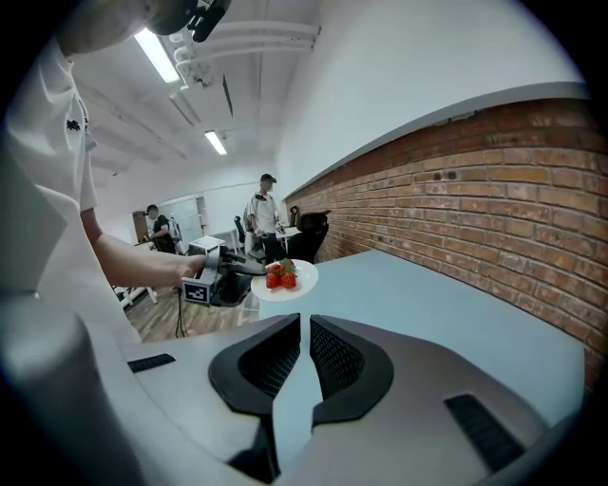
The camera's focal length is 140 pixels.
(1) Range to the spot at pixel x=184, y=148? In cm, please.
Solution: 279.8 cm
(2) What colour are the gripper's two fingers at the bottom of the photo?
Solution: Black
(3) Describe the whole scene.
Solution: A gripper with two fingers points over a pale table with a plate of red strawberry-like items on it. A person in white on the left holds another gripper-like device near the plate. Behind them is a bright room with a brick and white wall, ceiling lights and two more people standing in the background.
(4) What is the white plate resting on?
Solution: The light blue tabletop
